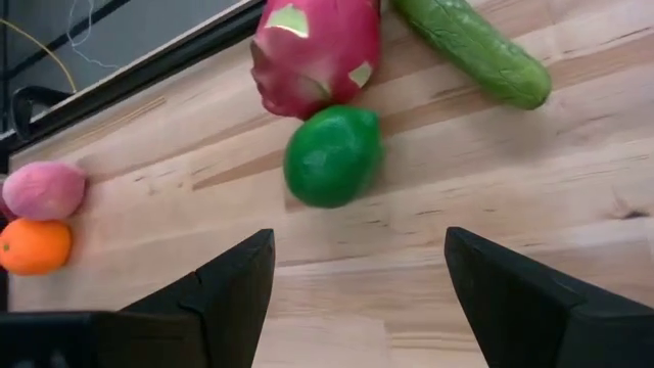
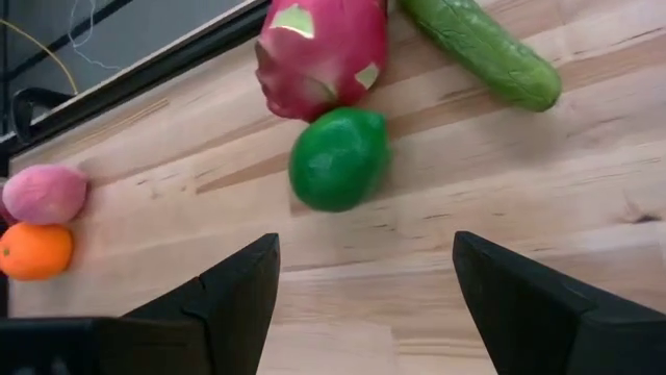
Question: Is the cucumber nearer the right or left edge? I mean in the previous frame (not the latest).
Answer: Right

